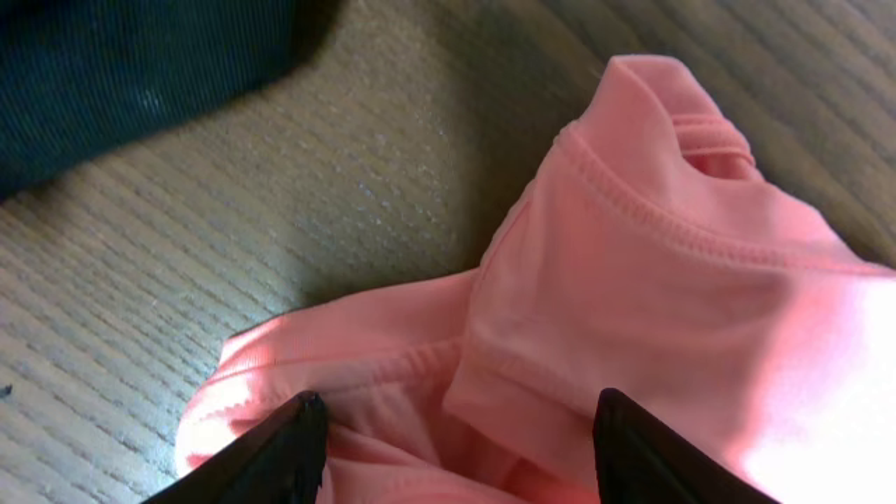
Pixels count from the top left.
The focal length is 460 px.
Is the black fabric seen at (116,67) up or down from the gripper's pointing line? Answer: Up.
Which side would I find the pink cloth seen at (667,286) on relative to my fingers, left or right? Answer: Right.
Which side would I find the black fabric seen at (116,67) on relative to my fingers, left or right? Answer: Left.
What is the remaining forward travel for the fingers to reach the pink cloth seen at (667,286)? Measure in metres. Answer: 0.013 m.
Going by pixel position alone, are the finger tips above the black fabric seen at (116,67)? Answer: No.
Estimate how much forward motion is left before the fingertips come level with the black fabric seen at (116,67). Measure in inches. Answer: 0.6 in.
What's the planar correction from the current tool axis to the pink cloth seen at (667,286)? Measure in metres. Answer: Right: 0.047 m, up: 0.023 m.
